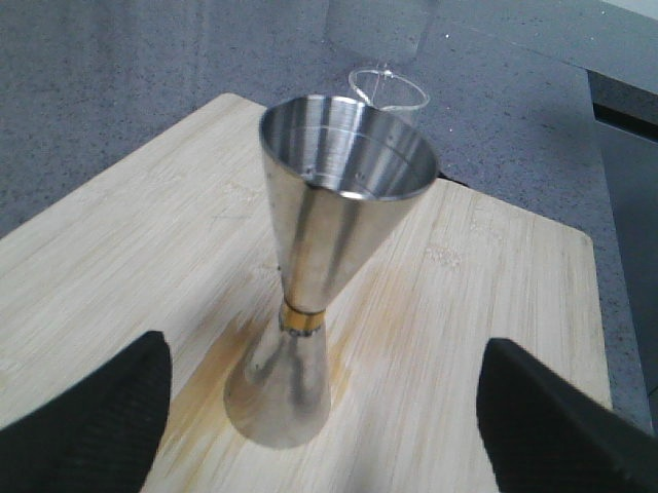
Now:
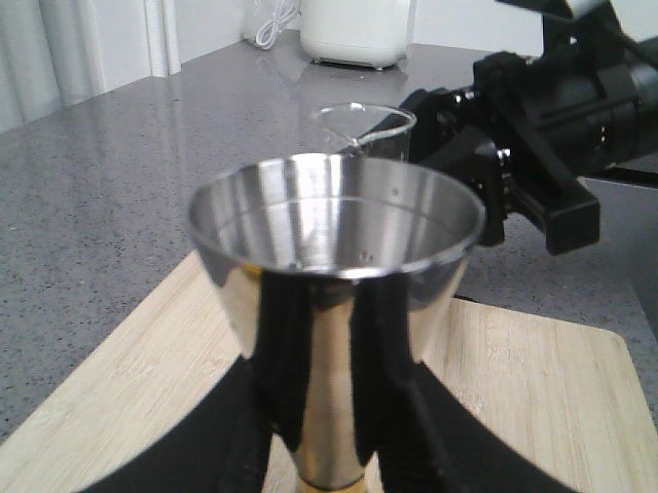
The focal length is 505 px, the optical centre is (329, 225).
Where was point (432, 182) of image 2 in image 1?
moved
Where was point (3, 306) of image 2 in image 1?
[41, 108]
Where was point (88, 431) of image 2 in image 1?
[124, 212]
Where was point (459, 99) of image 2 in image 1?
out of view
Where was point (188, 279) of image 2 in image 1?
[214, 118]
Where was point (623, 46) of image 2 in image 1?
moved
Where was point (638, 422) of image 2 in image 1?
[586, 299]
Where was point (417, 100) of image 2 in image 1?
moved
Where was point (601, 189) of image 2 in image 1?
[608, 133]
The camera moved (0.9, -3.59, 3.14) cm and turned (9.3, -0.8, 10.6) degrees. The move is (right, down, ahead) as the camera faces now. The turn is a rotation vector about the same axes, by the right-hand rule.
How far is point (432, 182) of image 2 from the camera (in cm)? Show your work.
Same point in image 1: it moved, so can't triangulate
Depth ≈ 9.6 cm
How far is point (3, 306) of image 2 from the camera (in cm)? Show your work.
Same point in image 1: (41, 108)
Lens distortion: small
Without the rotation = (41, 108) rotated by (-9.3, 0.8, -10.6) degrees = (46, 245)
Disparity in y = 245 - 306 = -61 px
Pixels from centre = 245 - 225 = 20 px
Depth = (focal length × move down - pixels from centre × move ahead) / disparity = (505 × (-3.59) - 20 × 3.14) / (-61) = (-1812.95 - 62.8) / (-61) = -1875.75 / (-61) = 30.8 cm
